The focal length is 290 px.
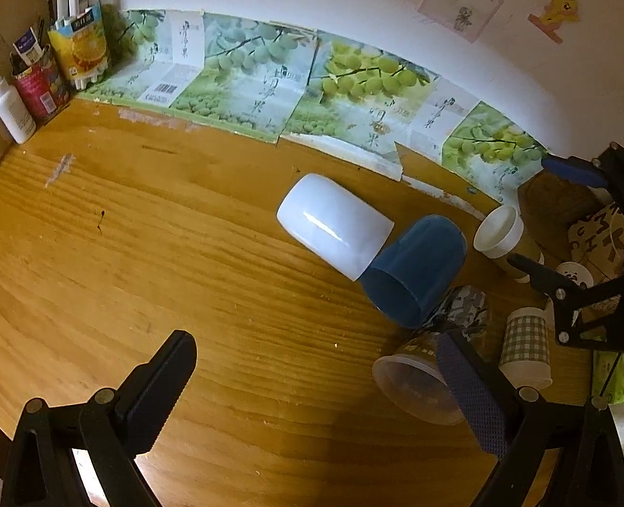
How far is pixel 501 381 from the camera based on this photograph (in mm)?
68

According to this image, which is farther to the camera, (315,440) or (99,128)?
(99,128)

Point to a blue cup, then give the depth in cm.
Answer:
[414,268], 23.2 cm

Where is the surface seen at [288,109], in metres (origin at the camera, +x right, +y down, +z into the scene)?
(-0.029, -0.180, 0.336)

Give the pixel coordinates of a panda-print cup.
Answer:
(573, 273)

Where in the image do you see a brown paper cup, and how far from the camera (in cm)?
(504, 235), 27.8 cm

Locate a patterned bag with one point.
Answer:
(598, 235)

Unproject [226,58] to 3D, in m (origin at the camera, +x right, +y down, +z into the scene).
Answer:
(-0.118, -0.266, 0.324)

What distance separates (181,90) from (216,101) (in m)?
0.06

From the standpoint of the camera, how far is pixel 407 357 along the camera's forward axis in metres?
0.19

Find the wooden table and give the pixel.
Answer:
(123, 264)

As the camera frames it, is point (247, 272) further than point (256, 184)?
No

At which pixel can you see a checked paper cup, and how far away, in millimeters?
(526, 347), 231 millimeters

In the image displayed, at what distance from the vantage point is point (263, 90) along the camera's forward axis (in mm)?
342

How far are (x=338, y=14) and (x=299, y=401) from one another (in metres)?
0.39

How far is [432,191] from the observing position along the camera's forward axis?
338 millimetres

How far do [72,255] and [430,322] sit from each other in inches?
13.60

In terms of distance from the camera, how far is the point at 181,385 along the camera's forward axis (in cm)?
9.3

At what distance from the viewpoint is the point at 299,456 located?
0.21 meters

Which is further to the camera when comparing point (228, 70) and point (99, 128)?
point (228, 70)

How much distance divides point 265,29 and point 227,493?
18.99 inches

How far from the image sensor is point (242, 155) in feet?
0.99

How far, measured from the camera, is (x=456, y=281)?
0.30 meters
